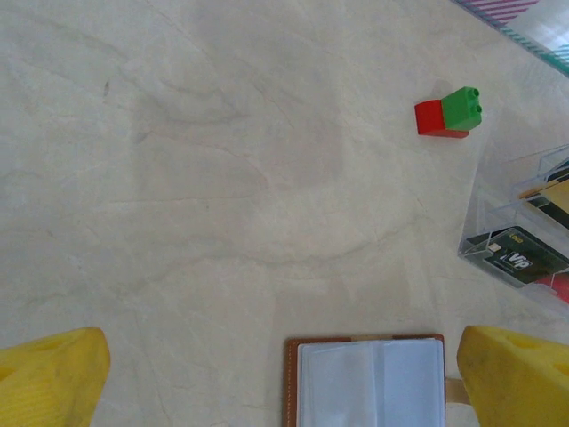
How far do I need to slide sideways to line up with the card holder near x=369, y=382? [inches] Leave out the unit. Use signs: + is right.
2.9
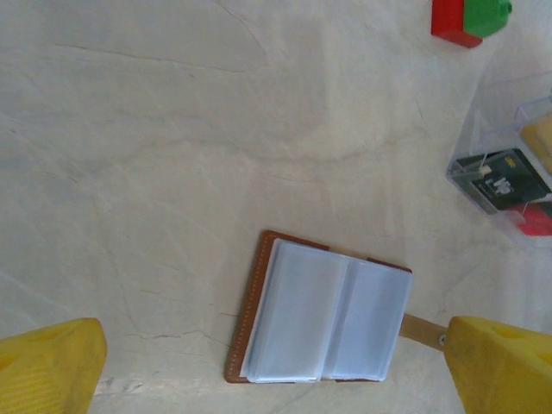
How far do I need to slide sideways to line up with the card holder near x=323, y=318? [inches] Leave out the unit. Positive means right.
1.5
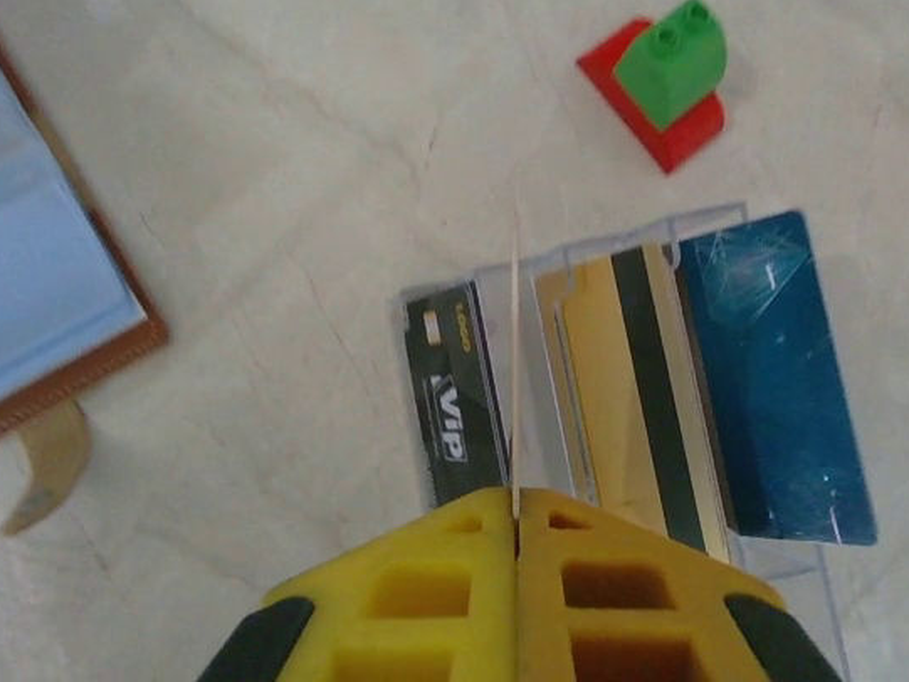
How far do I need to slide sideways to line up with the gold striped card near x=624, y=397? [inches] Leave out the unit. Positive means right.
1.3
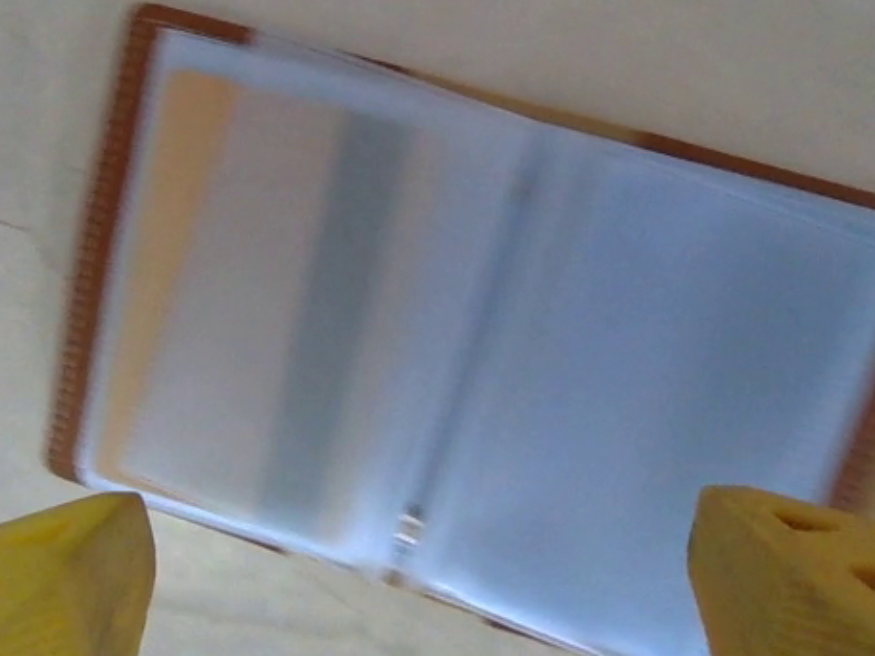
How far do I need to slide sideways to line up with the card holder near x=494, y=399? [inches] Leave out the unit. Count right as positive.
0.6
